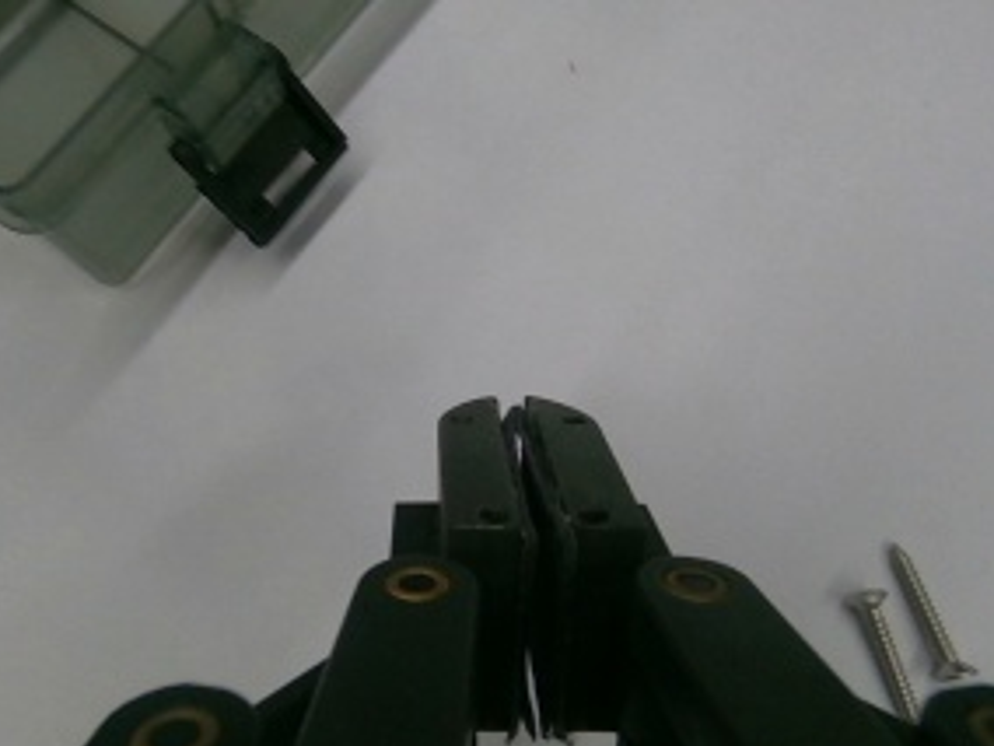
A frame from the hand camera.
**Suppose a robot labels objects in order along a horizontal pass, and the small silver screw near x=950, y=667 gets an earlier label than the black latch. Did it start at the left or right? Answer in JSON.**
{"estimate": "right"}

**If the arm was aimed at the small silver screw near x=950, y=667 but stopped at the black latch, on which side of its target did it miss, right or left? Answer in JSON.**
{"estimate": "left"}

